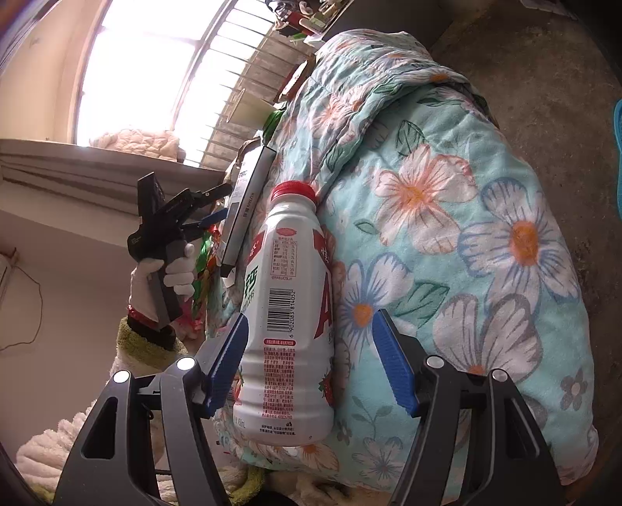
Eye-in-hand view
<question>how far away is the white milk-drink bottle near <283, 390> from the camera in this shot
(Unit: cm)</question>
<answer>12.0</answer>
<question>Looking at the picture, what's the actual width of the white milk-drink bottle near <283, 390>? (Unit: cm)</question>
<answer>5.9</answer>
